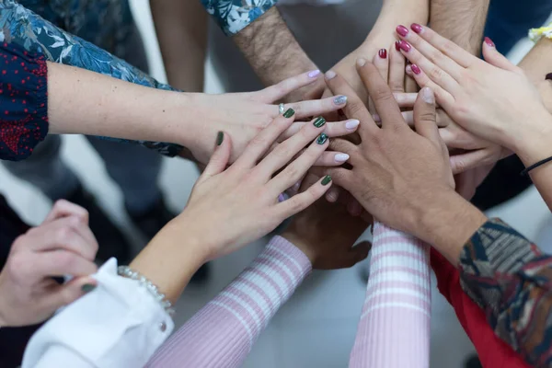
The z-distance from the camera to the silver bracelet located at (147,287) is 62 centimeters.
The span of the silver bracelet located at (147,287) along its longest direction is 6 centimeters.
